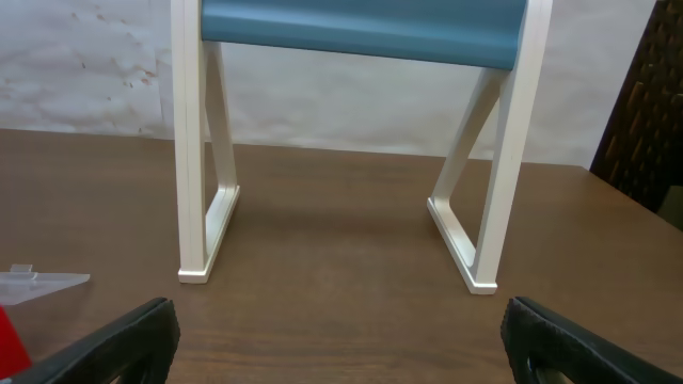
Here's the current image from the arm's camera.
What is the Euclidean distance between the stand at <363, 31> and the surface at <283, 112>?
~35.0 cm
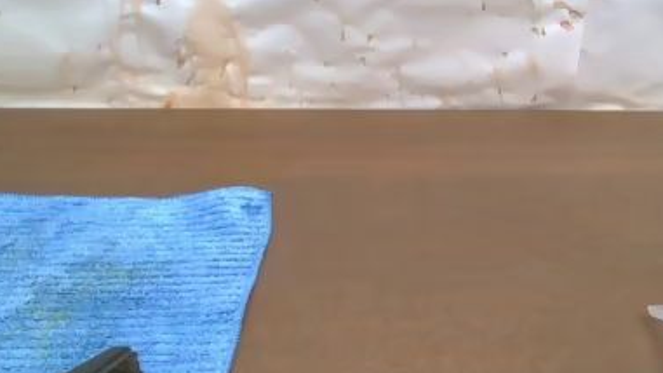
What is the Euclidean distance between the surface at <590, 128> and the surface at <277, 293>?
~39.5 cm
